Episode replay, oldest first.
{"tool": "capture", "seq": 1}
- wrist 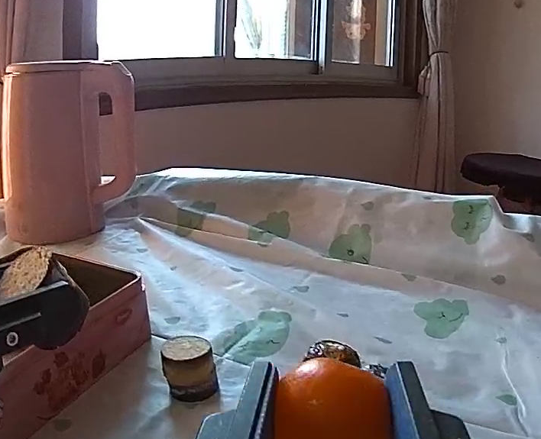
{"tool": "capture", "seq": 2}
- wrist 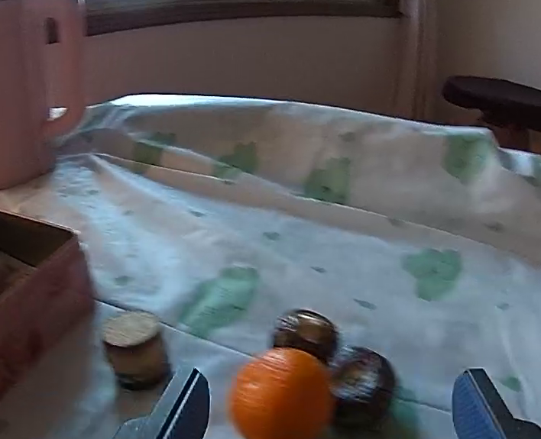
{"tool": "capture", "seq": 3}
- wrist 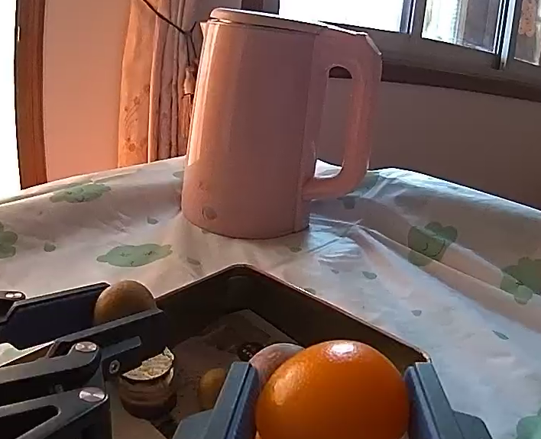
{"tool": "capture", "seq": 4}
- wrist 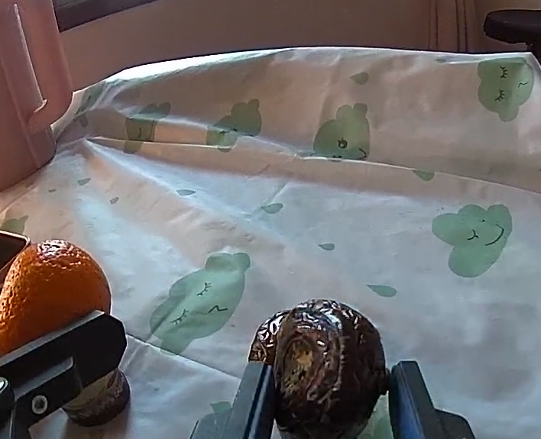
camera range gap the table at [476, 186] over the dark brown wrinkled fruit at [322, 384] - 17.2 cm
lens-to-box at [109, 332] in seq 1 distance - 29.3 cm
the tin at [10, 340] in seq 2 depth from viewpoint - 21.6 cm
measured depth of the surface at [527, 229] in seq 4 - 23.3 cm
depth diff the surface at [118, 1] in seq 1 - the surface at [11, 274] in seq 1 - 113.1 cm
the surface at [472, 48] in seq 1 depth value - 234.5 cm
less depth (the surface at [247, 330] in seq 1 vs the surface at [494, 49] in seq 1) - the surface at [247, 330] in seq 1
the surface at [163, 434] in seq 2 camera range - 8.5 cm
